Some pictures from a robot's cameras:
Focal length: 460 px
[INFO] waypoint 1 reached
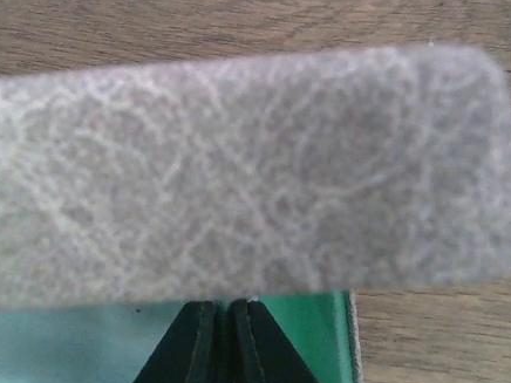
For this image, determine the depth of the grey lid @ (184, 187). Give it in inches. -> 1.2 inches
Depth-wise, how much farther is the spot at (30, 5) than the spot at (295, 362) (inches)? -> 1.7 inches
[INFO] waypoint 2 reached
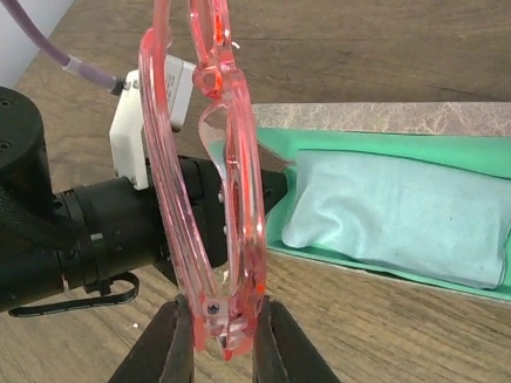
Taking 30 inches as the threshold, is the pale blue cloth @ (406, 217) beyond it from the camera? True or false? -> false
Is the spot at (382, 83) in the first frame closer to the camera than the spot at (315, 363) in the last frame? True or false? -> true
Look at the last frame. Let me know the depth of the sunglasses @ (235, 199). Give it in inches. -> 4.9 inches
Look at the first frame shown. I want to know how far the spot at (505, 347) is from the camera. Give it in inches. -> 4.6 inches
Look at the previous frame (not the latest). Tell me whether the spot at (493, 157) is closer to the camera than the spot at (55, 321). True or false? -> true
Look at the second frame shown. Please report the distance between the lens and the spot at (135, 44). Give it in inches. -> 21.2 inches
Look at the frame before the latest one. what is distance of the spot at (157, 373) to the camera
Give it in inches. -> 2.5 inches
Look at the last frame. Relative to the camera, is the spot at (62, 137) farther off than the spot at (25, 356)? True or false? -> true
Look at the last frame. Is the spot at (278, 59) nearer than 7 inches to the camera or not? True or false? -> false
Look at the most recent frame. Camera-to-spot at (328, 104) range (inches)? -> 9.9 inches
